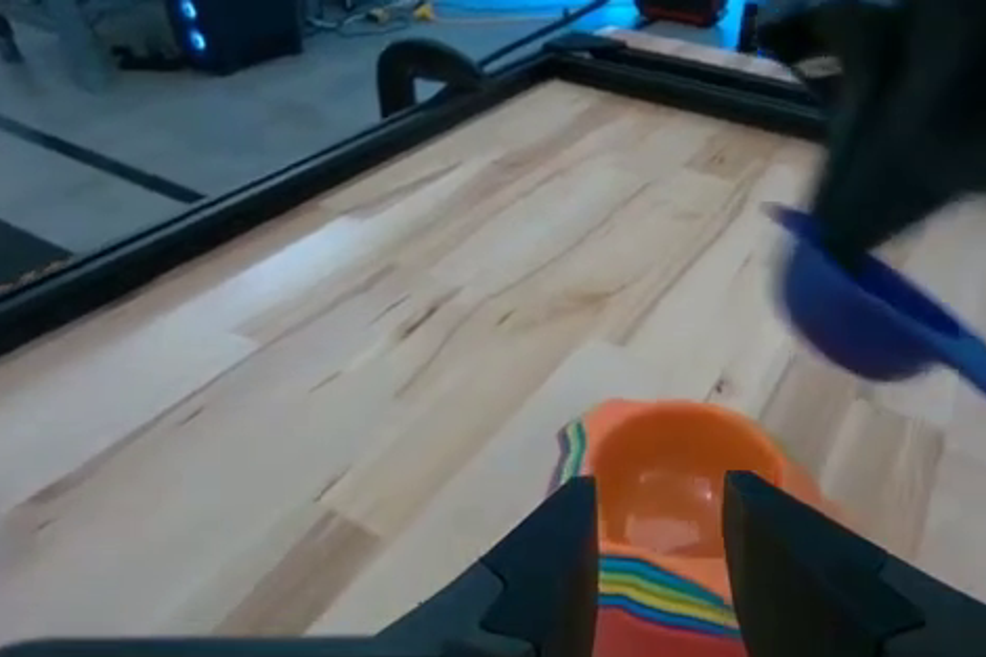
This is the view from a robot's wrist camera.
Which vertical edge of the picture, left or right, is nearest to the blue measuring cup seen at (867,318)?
right
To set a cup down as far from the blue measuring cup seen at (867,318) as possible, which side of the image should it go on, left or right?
left
